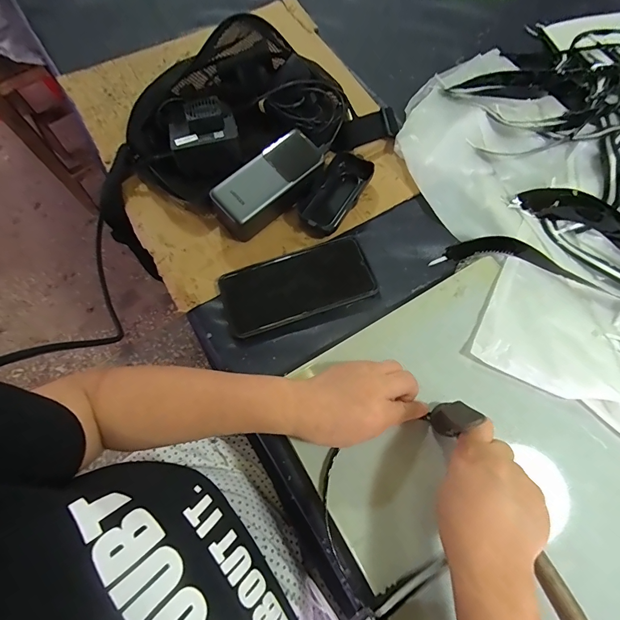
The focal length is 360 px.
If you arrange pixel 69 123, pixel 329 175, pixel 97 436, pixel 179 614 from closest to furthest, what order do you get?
pixel 179 614
pixel 97 436
pixel 329 175
pixel 69 123

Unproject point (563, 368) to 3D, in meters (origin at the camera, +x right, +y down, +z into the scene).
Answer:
(0.240, 0.055, 0.338)

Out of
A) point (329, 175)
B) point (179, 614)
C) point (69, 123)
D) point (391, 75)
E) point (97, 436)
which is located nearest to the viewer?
point (179, 614)

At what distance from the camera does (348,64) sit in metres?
0.516

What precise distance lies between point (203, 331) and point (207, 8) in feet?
1.974

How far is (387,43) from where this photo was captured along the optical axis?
54.1 centimetres

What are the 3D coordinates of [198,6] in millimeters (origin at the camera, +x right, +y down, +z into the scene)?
(-195, -531, 624)

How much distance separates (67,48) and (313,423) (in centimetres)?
76.9

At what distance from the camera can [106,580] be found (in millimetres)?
185

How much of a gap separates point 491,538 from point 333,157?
393mm

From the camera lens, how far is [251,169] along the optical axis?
392mm

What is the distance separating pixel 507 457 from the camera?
256mm

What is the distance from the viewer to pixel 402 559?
293mm

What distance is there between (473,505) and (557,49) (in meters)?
0.636

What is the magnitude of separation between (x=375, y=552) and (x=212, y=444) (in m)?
0.242

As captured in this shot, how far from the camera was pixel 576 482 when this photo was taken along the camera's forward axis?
0.312 m

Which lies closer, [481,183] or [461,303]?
[461,303]

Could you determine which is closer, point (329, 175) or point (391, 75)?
point (329, 175)

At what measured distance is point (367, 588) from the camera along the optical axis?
0.292m

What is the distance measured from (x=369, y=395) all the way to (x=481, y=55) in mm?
533

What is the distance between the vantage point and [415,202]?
0.439 m

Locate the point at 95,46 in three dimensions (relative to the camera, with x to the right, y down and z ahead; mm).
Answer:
(-382, -470, 636)
